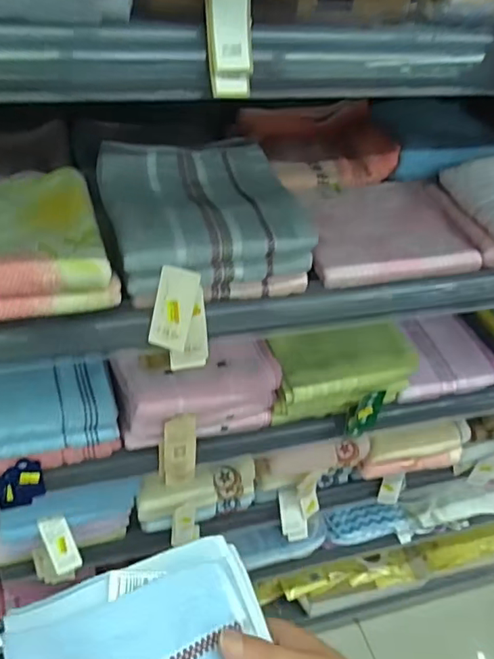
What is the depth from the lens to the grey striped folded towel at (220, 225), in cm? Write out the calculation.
Opposite edges: (109, 226), (314, 226)
Actual span across the view ≈ 20.5 cm
Span in pixels = 314 − 109 = 205 px
Focal length ≈ 530 px
Depth = focal length × actual span ÷ span in pixels = 530 × 20.5 ÷ 205 = 53.0 cm
